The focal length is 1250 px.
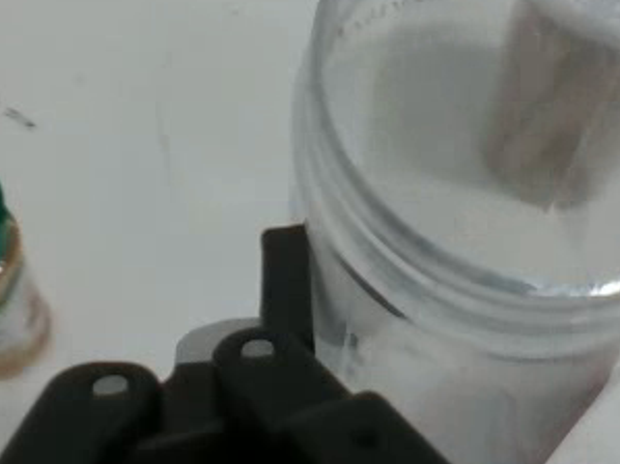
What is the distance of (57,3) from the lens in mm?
547

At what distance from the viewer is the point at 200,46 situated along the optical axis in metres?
0.539

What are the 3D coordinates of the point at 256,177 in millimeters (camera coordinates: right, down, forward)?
(-22, -22, 508)

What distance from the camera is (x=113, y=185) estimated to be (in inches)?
19.86

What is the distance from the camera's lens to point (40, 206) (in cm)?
50.0

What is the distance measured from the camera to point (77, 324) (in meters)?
0.476

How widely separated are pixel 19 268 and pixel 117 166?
0.099 meters

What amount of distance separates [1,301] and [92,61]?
0.493ft

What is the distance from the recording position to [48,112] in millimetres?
520

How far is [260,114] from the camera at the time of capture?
1.715ft

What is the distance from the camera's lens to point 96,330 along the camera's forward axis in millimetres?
475

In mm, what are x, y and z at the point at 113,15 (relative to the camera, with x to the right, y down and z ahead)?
(-87, -95, 545)

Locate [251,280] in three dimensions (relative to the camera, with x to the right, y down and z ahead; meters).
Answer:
(-0.022, 0.019, 0.486)

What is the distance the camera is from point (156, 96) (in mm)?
526
